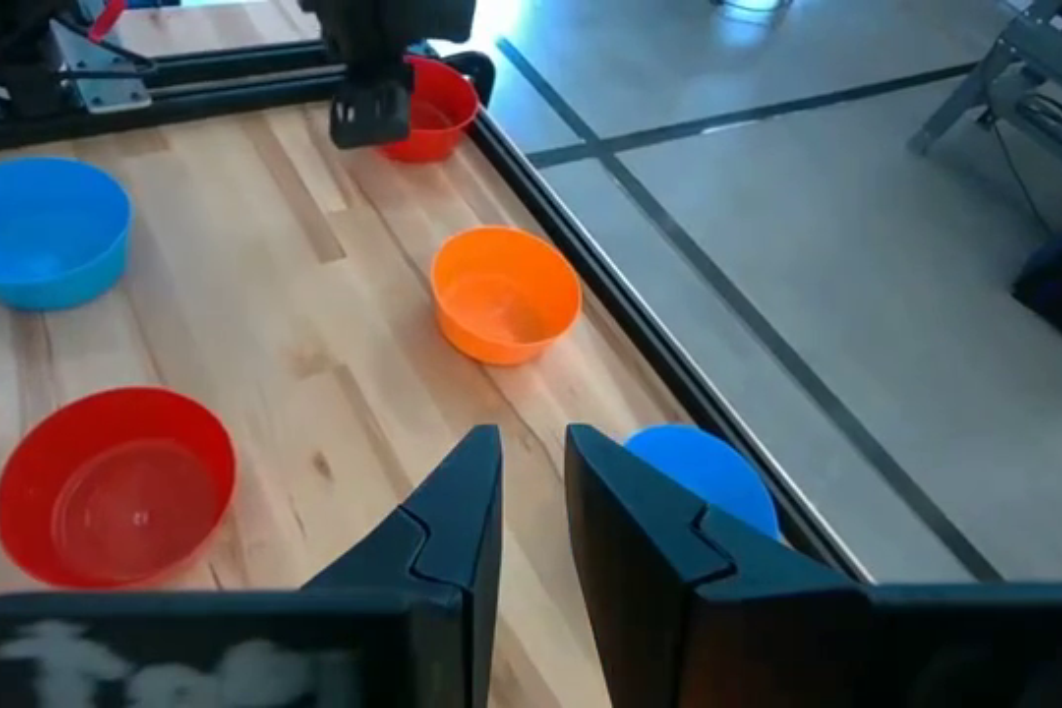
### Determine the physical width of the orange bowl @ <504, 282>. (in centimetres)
11.6

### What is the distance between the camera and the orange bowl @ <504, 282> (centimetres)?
54.6

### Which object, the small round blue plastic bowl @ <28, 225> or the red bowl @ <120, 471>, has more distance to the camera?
small round blue plastic bowl

